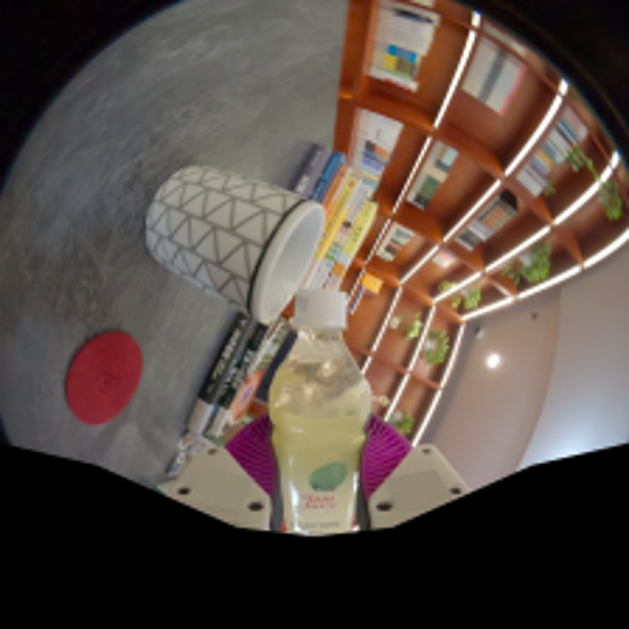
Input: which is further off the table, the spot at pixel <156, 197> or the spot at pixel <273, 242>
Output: spot at pixel <273, 242>
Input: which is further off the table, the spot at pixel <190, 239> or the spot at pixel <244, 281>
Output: spot at pixel <244, 281>
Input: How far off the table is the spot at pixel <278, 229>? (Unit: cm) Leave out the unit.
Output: 9.0
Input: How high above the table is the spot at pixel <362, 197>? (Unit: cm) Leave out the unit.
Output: 8.4
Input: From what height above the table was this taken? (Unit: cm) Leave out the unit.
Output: 13.0
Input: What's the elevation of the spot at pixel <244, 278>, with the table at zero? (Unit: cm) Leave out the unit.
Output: 8.5
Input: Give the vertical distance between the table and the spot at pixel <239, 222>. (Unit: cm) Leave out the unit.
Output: 7.1
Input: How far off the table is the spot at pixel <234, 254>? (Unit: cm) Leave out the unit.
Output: 7.6
